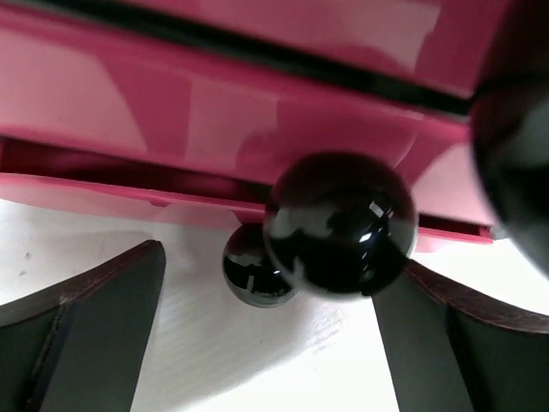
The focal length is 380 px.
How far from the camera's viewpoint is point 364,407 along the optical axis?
16.5 centimetres

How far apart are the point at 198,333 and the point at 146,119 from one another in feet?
0.338

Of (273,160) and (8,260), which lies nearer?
(273,160)

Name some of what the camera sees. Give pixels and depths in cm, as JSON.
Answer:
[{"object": "bottom drawer", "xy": [111, 187], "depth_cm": 9.5}, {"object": "glossy black knob", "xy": [339, 222], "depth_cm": 6.5}]

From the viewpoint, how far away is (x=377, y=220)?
0.065 m

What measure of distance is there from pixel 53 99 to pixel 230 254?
6.5cm

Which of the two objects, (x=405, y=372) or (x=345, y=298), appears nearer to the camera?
(x=345, y=298)

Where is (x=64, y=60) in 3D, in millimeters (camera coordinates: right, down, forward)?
(-35, -24, 63)

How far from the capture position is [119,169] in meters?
0.096

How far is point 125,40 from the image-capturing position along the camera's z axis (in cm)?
6.1

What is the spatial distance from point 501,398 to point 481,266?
149 millimetres

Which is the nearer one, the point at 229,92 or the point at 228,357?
the point at 229,92

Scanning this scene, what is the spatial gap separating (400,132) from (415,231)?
0.019m

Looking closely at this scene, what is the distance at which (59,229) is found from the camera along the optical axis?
143 mm

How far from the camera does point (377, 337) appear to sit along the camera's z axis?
6.76 inches

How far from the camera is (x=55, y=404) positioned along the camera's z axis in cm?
8.0

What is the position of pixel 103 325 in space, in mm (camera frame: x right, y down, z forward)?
(-46, 32, 101)

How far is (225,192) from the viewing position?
0.335ft
